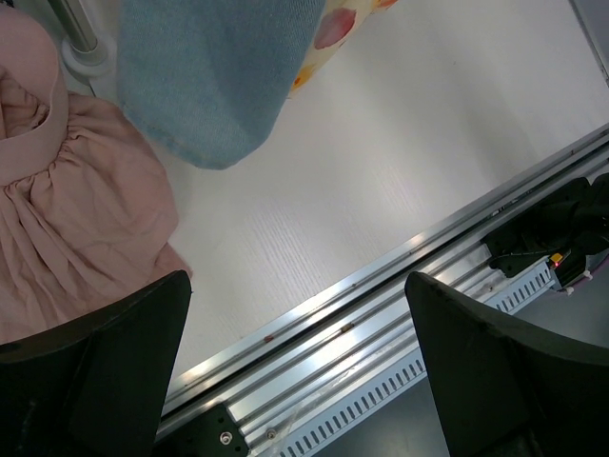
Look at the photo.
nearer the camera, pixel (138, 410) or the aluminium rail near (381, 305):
Pixel (138, 410).
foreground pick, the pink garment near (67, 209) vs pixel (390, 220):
The pink garment near (67, 209).
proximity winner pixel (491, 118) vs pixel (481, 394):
Pixel (481, 394).
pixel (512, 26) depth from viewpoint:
22 inches.
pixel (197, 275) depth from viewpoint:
17 inches.
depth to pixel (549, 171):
22 inches.
